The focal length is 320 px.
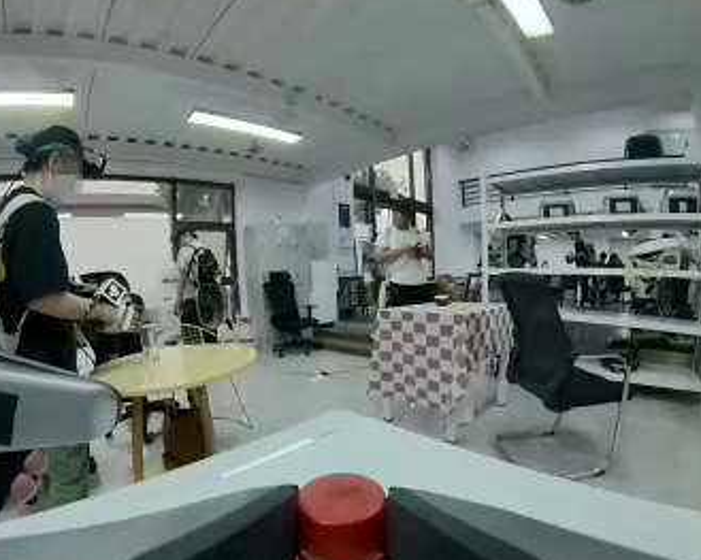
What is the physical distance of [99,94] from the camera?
2.489 m

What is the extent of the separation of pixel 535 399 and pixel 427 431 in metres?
1.014

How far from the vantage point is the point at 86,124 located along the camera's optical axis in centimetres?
291.6

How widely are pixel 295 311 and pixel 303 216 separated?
1.835m

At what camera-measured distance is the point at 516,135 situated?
22.558 ft

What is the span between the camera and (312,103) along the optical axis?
10.800 ft

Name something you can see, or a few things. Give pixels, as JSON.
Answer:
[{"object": "red cap", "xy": [344, 522]}]

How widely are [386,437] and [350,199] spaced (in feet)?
19.950

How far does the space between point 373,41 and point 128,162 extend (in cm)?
349.9

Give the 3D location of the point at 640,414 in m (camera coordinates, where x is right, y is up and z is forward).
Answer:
(2.069, -0.856, 1.697)

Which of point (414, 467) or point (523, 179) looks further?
point (523, 179)

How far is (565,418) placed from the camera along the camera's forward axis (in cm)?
183.0

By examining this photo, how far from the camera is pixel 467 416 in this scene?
1.611 meters

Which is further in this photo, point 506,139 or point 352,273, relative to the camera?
point 506,139

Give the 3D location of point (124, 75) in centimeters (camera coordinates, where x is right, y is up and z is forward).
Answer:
(-186.9, 181.3, 225.1)

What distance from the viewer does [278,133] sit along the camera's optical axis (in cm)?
328.8

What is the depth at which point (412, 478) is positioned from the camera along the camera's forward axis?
0.255 meters

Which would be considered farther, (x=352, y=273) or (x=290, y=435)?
(x=352, y=273)
